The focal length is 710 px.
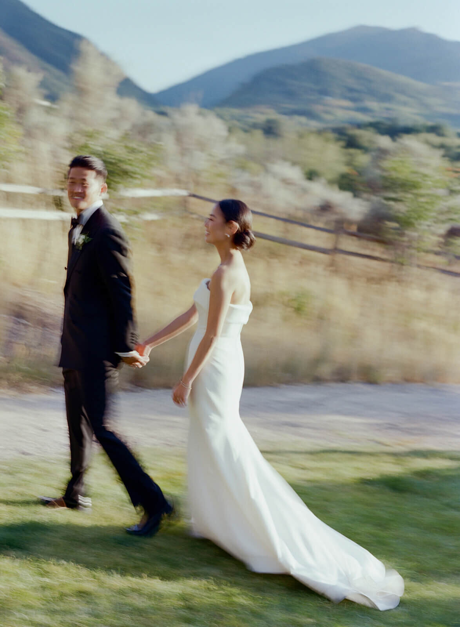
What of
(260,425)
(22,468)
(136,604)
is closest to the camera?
(136,604)

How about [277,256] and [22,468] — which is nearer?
[22,468]

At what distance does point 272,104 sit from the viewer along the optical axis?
17.5 meters

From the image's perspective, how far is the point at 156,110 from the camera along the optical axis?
14.3 m

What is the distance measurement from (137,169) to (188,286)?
2.07 m

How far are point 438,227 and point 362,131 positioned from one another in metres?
3.49

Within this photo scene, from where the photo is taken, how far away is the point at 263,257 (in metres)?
13.3

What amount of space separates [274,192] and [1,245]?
635 cm

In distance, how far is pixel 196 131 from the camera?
14617 mm

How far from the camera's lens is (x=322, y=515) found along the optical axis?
163 inches

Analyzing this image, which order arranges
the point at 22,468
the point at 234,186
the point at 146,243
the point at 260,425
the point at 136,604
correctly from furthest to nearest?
1. the point at 234,186
2. the point at 146,243
3. the point at 260,425
4. the point at 22,468
5. the point at 136,604

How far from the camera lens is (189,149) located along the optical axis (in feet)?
47.2

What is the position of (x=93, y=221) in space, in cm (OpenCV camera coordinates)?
(-63, -42, 327)

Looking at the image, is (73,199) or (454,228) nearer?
(73,199)

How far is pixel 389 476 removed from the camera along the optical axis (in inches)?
200

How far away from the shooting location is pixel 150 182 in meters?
12.8

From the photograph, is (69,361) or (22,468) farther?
(22,468)

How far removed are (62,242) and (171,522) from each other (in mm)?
8071

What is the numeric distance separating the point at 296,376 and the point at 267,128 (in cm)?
940

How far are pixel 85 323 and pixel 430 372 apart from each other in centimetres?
726

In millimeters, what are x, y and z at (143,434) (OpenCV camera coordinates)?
(-708, 993, 5875)

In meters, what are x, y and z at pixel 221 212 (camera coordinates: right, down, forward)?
(-0.04, -0.45, 3.16)

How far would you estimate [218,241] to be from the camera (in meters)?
3.16
